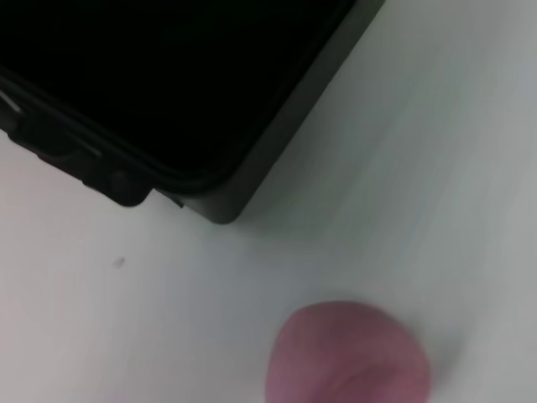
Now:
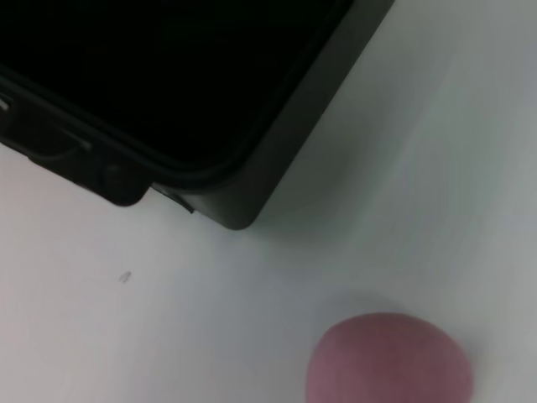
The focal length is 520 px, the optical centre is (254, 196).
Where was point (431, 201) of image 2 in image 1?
[397, 203]
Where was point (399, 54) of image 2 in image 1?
[375, 68]
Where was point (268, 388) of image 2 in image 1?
[246, 365]
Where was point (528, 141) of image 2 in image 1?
[485, 153]
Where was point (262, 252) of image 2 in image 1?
[244, 244]
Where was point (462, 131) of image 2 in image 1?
[428, 141]
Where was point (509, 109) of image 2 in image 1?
[470, 123]
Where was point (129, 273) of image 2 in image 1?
[123, 259]
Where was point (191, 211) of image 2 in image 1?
[181, 206]
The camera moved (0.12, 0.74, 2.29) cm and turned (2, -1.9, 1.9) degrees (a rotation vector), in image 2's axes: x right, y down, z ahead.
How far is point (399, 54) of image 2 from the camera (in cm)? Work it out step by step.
Same point in image 1: (375, 68)
Lens distortion: small
Without the rotation = (375, 68) rotated by (-2, 1.9, -1.9) degrees = (388, 82)
Shift in y = 82 - 54 = 28 px
Pixels from centre = 82 - 196 = -114 px
Depth = (focal length · move down - pixels from centre · move ahead) / shift = (520 · 0.74 - (-114) · 2.29) / 28 = (384.8 - (-261.06)) / 28 = 645.86 / 28 = 23.1 cm
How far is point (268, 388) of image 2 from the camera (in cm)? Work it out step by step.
Same point in image 1: (246, 365)
Lens distortion: small
Without the rotation = (246, 365) rotated by (-2, 1.9, -1.9) degrees = (269, 385)
Shift in y = 385 - 388 = -3 px, too small to triangulate
Depth by eye ≈ 21.0 cm
